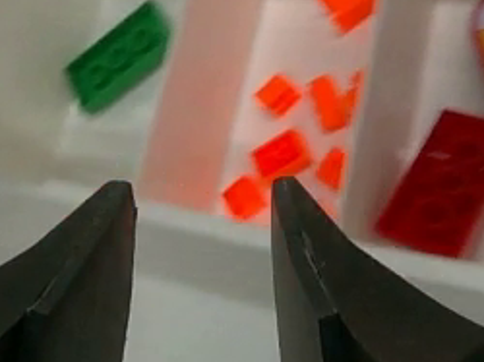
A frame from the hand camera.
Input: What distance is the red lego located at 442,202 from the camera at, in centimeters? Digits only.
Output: 27.8
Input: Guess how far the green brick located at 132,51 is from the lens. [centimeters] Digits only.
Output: 40.4
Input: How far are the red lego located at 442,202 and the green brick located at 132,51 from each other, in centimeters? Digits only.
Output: 19.0
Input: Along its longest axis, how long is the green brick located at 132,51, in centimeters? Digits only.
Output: 6.4
